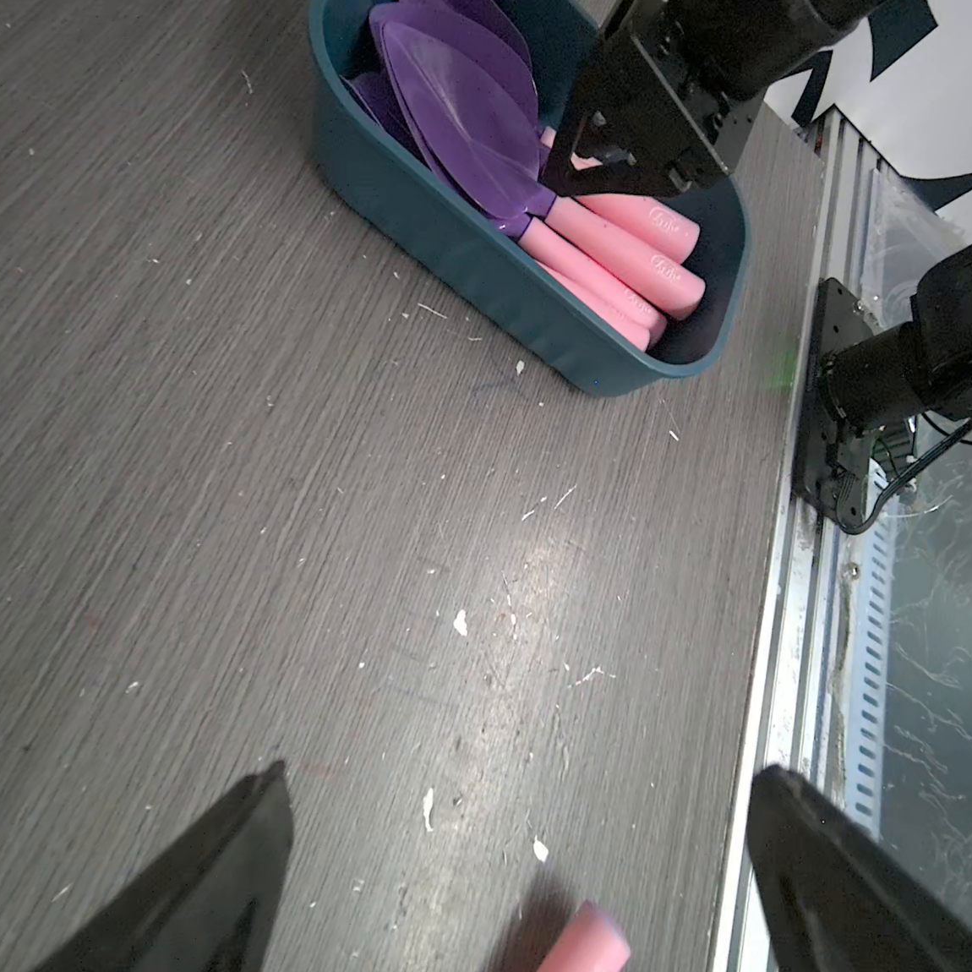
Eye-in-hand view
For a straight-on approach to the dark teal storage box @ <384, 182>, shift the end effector 5.7 centimetres left and 8.7 centimetres up.
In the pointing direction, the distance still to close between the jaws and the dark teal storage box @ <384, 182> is 22.9 centimetres.
